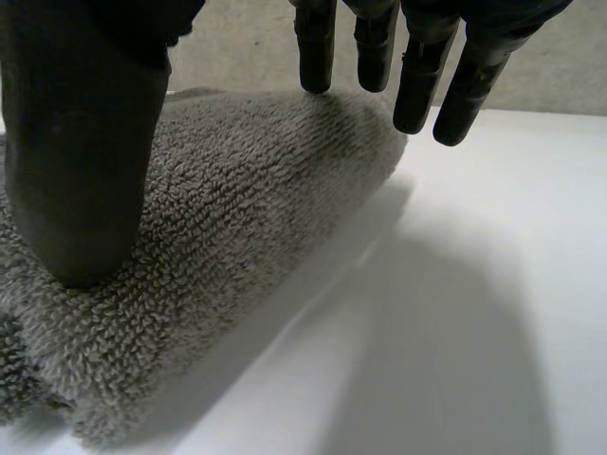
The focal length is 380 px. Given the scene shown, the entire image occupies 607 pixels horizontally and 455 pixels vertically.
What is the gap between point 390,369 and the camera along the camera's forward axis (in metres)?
0.192

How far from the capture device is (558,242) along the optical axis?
0.276 meters

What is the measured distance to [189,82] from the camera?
0.861 metres

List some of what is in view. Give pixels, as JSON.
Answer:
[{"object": "towel", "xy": [247, 190]}]

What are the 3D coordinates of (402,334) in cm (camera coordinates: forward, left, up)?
(21.1, -5.8, -6.2)

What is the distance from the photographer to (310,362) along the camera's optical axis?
0.199m

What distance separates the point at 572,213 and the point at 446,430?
24.1cm

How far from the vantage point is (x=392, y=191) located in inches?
14.05

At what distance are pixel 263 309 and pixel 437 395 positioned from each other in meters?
0.109

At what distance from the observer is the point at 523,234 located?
287 millimetres

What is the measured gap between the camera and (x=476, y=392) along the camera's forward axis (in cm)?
17.9

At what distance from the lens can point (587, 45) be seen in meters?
0.516

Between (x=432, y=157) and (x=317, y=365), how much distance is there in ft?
1.001

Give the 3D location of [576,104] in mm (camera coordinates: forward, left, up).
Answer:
(548, -409, 177)

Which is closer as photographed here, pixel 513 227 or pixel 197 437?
pixel 197 437

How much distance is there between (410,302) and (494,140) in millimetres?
332

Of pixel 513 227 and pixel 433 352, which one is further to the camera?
pixel 513 227

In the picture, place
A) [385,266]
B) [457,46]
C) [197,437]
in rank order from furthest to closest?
[457,46], [385,266], [197,437]
